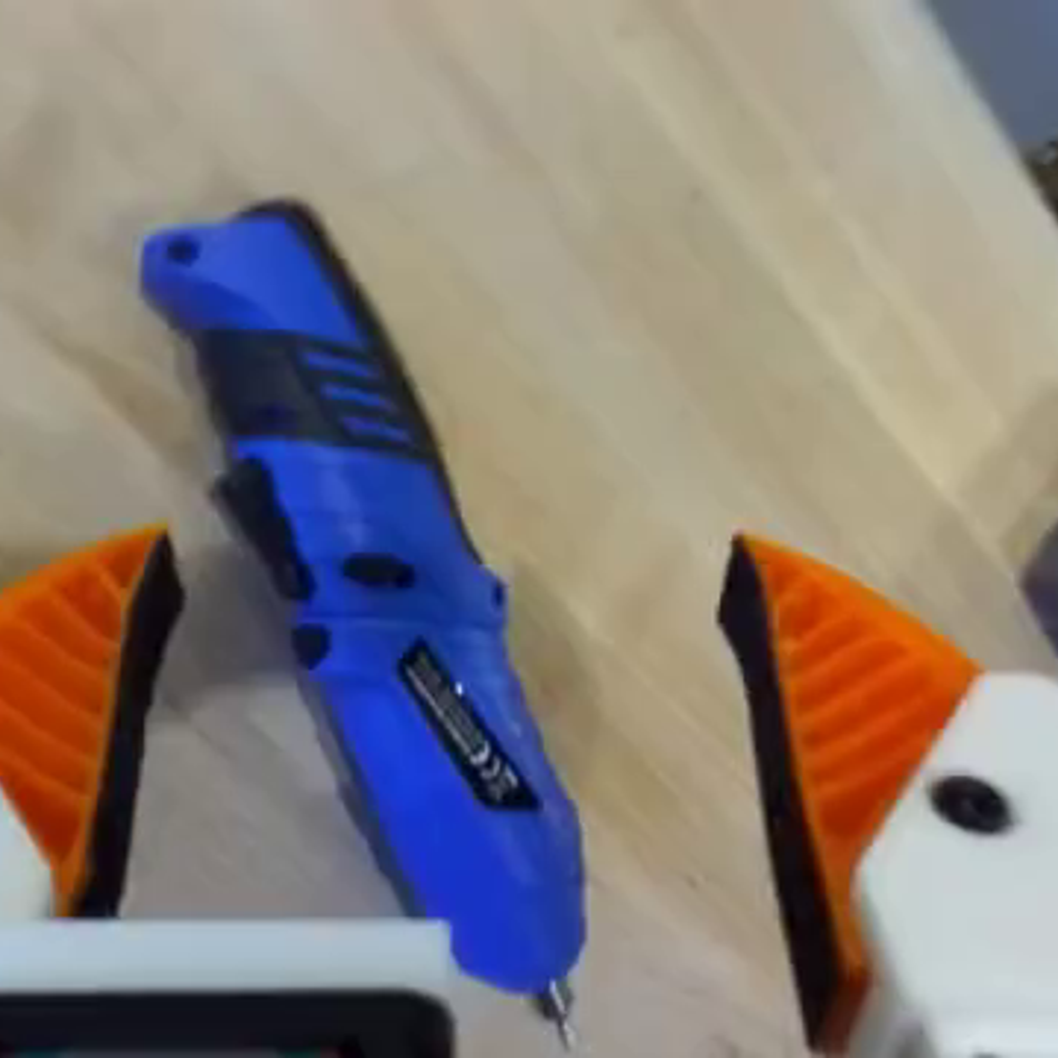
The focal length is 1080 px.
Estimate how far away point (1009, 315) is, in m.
0.432
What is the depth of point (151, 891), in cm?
26.4
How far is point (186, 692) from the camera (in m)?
0.270
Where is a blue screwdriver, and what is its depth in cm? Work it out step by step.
Position in the image: (339, 501)
Edges: (302, 664), (497, 581)
Apparent size = sqrt((497 - 302)^2 + (664 - 581)^2) = 212 px
True size ≈ 4.8 cm
Distance from the camera = focal length * true size / apparent size = 1080 * 4.8 / 212 = 24.5 cm
